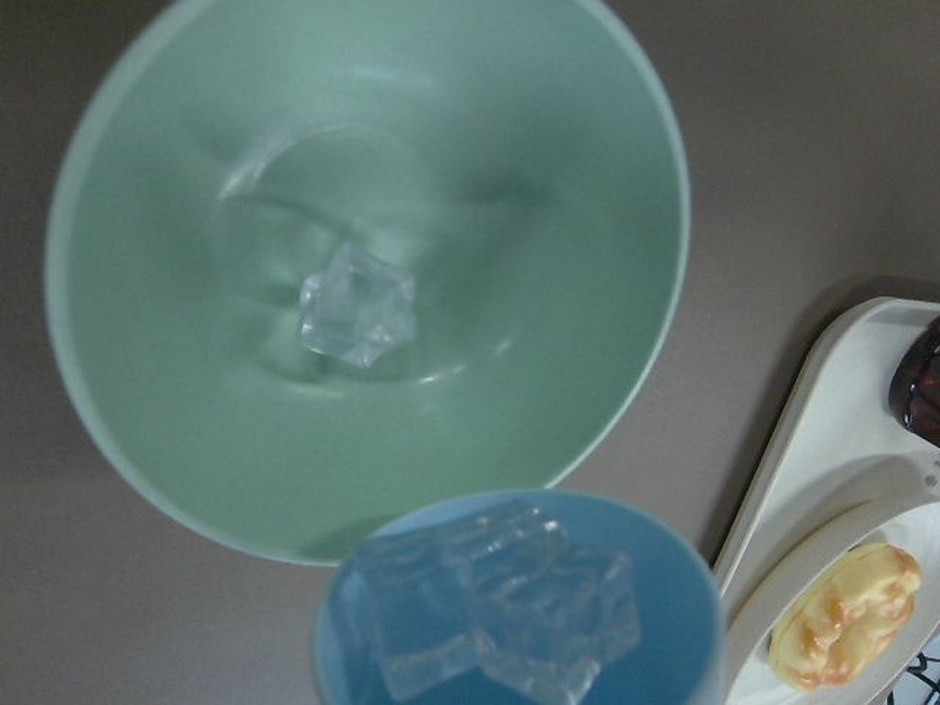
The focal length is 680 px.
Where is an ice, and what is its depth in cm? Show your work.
Pixel: (357, 304)
Endpoints: (335, 357), (383, 261)
Size in pixels = √((383 − 335)² + (357 − 261)²) = 107 px
True size ≈ 3.2 cm
Depth = focal length × true size ÷ size in pixels = 680 × 3.2 ÷ 107 = 20.3 cm
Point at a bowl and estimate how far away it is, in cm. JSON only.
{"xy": [485, 143], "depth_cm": 18.4}
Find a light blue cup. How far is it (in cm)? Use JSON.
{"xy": [677, 661], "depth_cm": 15.2}
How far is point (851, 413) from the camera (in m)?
0.339
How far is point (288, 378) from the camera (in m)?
0.197
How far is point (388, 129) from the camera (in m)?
0.180
